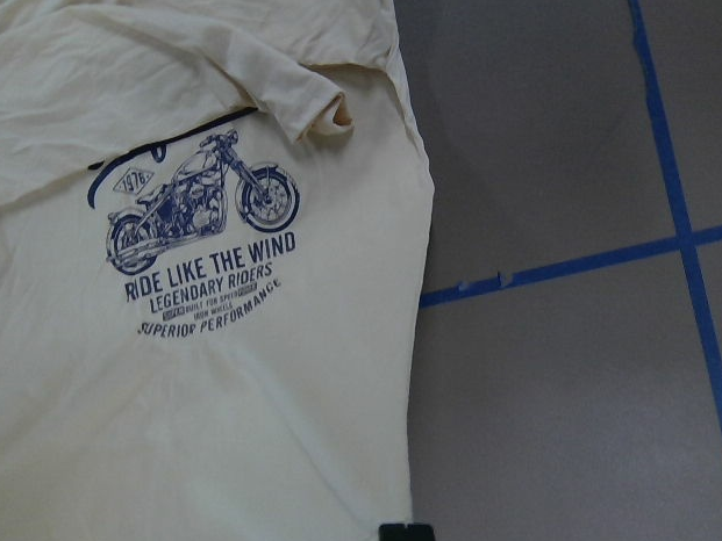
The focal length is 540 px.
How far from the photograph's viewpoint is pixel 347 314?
401 millimetres

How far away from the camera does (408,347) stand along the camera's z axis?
1.262 ft

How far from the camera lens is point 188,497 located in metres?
0.397

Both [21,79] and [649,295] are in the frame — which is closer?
[649,295]

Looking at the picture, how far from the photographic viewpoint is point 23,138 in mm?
454

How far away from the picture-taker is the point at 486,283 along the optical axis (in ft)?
1.302

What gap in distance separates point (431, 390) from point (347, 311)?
8.8 cm

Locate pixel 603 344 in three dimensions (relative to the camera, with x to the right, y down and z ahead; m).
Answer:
(0.172, 0.052, 0.381)

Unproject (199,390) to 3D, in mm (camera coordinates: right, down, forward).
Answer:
(-125, 93, 416)

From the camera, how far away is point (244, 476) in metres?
0.388

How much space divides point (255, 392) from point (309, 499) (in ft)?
0.279

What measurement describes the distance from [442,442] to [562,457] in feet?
0.281

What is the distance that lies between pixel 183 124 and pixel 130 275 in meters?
0.132

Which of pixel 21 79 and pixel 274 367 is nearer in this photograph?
pixel 274 367

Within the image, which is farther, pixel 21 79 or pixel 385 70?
pixel 21 79

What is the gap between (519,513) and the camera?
0.397 metres

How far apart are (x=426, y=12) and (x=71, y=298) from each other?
36.7cm

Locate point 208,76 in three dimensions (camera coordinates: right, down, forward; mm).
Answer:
(-121, -155, 427)

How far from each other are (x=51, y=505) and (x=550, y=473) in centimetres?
40.9

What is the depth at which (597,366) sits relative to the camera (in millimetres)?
382

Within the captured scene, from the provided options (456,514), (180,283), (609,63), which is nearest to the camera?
(609,63)

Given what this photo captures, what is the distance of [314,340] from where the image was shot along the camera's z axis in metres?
0.401

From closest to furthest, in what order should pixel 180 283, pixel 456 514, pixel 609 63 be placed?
pixel 609 63 → pixel 456 514 → pixel 180 283
